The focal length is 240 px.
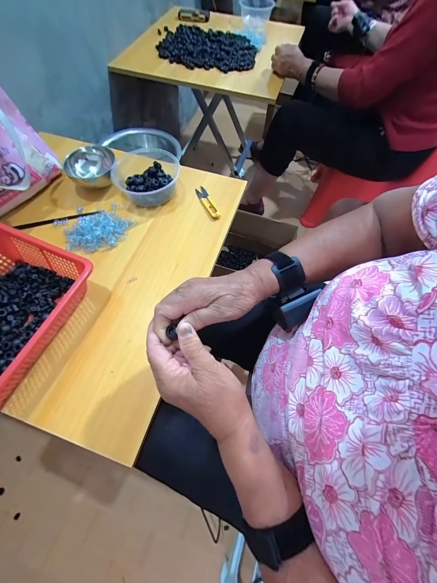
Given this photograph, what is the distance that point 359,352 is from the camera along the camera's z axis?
20.9cm

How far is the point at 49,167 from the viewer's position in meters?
0.524

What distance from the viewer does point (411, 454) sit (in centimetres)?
14.7

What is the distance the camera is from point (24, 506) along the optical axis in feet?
2.270

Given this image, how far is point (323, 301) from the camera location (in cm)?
26.2

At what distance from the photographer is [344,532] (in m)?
0.165

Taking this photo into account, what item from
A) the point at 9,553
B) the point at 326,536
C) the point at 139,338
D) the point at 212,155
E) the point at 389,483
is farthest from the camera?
the point at 212,155

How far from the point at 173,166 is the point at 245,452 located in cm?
57.2

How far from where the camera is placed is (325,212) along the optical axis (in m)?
1.085

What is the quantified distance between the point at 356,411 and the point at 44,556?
98.5cm

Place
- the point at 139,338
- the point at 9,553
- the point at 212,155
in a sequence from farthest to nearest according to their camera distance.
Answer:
the point at 212,155 > the point at 9,553 > the point at 139,338

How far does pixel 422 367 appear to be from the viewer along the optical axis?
163 mm

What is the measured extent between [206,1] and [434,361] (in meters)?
1.714

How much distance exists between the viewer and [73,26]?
68.8 cm

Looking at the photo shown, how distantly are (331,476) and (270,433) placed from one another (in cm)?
11.8

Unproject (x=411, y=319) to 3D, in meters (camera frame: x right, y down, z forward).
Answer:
(0.144, 0.021, 0.177)

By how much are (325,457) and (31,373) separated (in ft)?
1.405

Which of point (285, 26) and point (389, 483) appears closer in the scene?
point (389, 483)

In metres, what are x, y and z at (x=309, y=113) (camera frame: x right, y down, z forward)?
(0.296, -0.578, 0.768)

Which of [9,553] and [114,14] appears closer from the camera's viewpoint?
[9,553]

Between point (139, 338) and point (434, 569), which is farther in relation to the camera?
point (139, 338)

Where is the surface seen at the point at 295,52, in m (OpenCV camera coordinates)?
(0.233, -0.720, 0.712)

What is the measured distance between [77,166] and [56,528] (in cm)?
97.9
